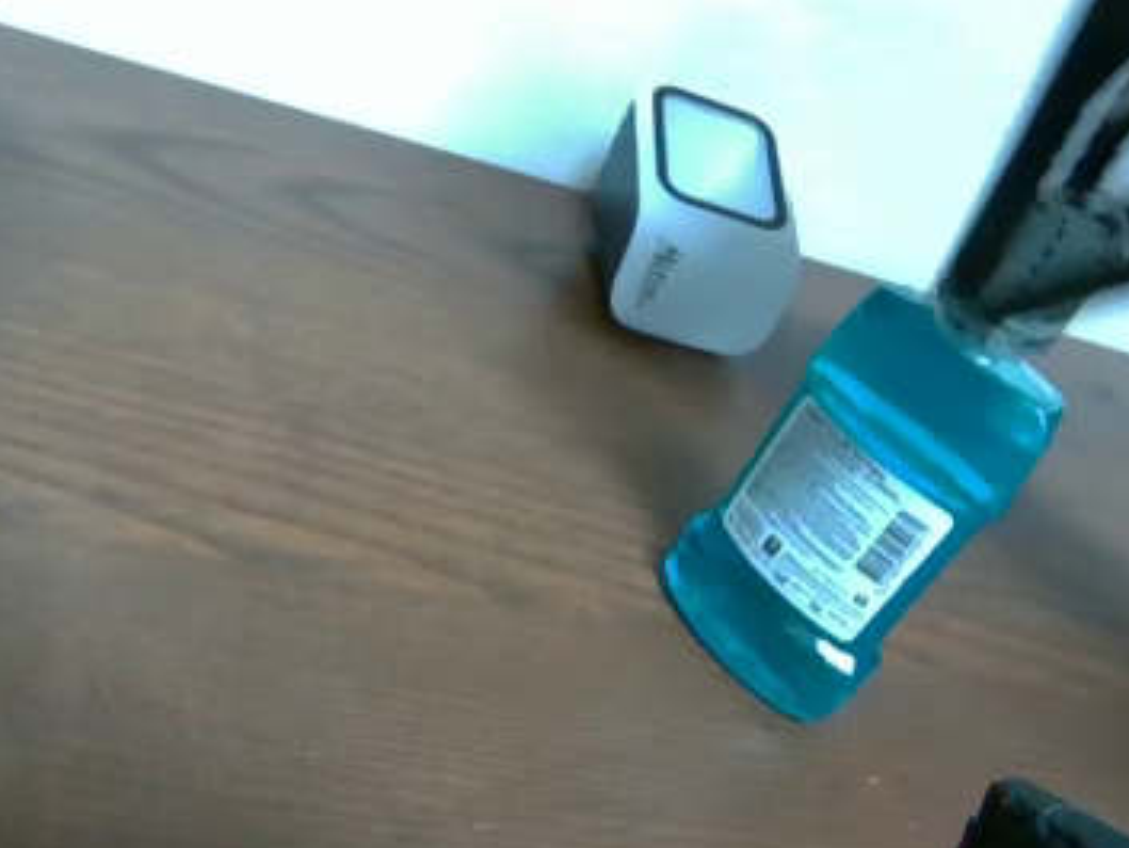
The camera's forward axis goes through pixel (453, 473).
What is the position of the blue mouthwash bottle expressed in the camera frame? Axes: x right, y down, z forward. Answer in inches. (4.7, 0.7, 12.3)
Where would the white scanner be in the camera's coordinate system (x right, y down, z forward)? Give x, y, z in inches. (4.4, -4.7, 18.9)
